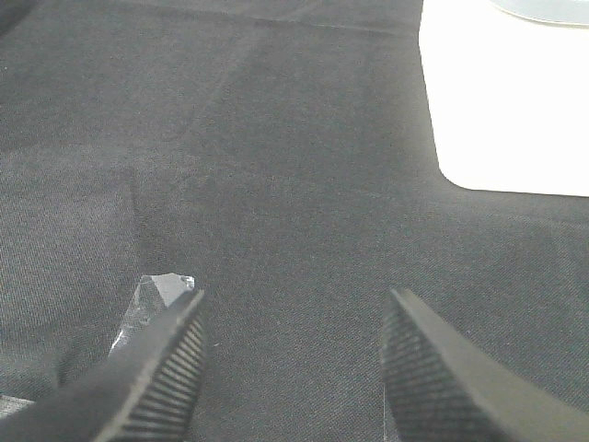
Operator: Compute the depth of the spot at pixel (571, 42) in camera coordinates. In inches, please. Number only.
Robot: 12.9
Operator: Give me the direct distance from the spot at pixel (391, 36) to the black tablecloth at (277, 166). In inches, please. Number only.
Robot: 11.8
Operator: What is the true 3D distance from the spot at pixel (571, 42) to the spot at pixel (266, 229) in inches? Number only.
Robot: 11.4
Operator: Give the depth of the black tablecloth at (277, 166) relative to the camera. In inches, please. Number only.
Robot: 19.8
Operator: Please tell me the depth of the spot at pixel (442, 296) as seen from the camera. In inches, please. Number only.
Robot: 15.9
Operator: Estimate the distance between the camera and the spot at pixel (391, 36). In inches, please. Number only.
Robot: 26.1
